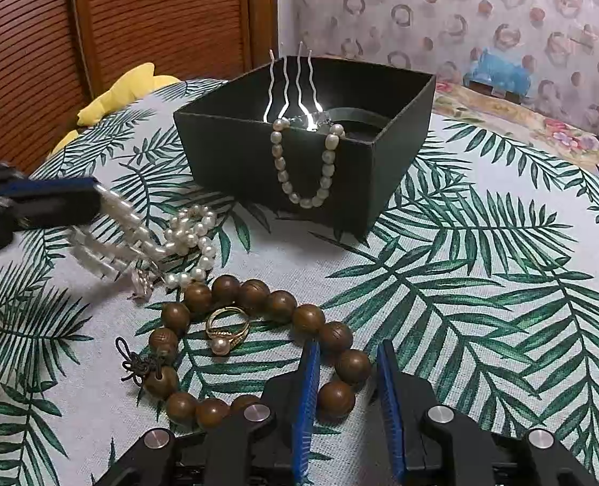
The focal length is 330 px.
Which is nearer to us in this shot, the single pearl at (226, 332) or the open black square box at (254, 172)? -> single pearl
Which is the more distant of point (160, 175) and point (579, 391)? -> point (160, 175)
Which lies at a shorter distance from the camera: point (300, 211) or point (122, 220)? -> point (122, 220)
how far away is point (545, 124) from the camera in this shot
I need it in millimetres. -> 945
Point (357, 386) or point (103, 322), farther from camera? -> point (103, 322)
